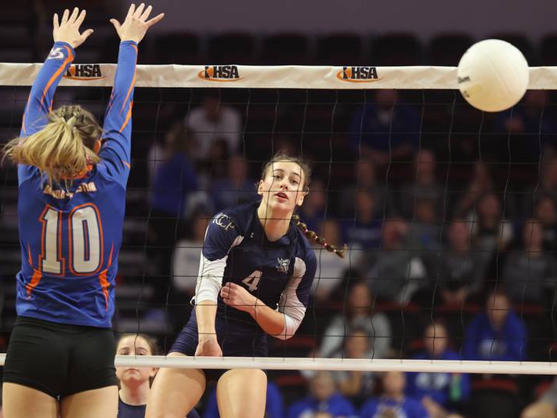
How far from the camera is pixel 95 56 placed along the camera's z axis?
2361 cm

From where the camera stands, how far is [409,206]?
21.3 meters

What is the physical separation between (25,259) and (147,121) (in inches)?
571

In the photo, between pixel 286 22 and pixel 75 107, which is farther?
pixel 286 22

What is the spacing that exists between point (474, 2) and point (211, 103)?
4640mm

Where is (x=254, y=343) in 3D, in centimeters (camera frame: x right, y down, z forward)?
(-15, 83, 1133)

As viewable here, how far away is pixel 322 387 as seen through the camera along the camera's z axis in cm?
1808

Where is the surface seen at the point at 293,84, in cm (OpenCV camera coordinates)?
(9, -79, 1162)

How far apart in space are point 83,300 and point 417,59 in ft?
52.0

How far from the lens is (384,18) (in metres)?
25.3

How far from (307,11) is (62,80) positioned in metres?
14.0

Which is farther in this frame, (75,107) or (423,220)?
(423,220)

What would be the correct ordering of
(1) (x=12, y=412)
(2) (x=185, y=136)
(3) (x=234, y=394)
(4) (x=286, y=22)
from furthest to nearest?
(4) (x=286, y=22)
(2) (x=185, y=136)
(3) (x=234, y=394)
(1) (x=12, y=412)

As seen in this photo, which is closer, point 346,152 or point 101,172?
point 101,172

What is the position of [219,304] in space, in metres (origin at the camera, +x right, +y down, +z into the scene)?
(-0.36, 0.59, 11.40)

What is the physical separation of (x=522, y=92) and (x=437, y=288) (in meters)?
9.53

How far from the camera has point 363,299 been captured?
19343 millimetres

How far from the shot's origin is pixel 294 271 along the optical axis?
1127 centimetres

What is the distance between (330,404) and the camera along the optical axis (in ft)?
59.0

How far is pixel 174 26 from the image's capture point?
82.8 feet

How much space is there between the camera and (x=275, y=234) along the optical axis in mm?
11219

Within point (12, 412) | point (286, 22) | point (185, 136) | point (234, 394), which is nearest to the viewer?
point (12, 412)

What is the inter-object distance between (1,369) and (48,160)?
1113 centimetres
